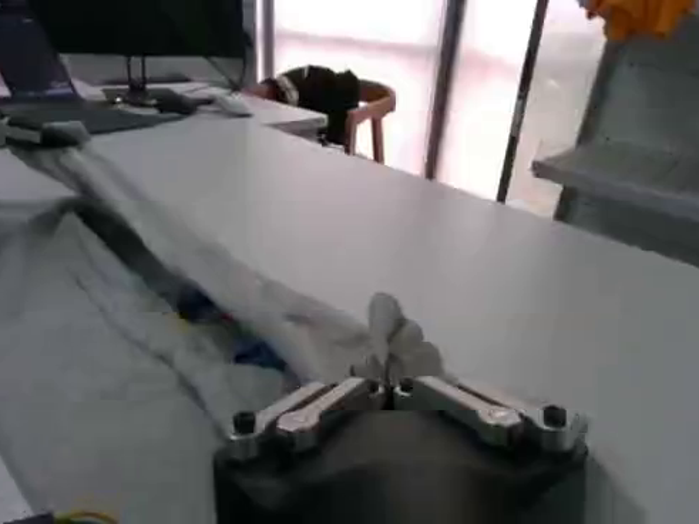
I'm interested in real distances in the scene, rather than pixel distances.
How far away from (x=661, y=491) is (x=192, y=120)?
3.224ft

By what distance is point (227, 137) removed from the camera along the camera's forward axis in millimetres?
865

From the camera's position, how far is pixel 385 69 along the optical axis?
84.42 inches

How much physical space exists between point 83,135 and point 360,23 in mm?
1947

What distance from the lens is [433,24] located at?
6.252 feet

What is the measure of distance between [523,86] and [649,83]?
487 mm

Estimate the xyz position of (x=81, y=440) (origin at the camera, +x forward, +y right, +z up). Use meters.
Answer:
(0.252, -0.141, -0.094)

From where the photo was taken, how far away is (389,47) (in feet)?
6.885

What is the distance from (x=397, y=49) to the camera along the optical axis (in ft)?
6.767

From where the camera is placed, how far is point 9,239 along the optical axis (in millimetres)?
444

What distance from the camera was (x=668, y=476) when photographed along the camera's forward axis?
24.5 cm

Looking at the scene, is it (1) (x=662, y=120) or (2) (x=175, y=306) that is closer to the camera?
(2) (x=175, y=306)

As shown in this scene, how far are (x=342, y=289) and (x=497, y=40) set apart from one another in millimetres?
1641

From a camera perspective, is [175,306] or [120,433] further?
[175,306]

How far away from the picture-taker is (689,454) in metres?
0.259

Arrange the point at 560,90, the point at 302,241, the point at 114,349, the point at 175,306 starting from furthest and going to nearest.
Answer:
the point at 560,90, the point at 302,241, the point at 175,306, the point at 114,349

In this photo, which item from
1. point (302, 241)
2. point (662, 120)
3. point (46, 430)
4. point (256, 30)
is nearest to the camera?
point (46, 430)

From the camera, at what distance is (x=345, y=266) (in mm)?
441

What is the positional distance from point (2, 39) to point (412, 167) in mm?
1567

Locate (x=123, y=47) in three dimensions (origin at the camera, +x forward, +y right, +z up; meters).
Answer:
(1.125, -0.525, 0.497)

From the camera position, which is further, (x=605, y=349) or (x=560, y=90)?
(x=560, y=90)

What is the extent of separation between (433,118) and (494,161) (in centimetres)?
33.0

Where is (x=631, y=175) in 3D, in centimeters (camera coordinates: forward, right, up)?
(102.4, 63.2, 19.3)
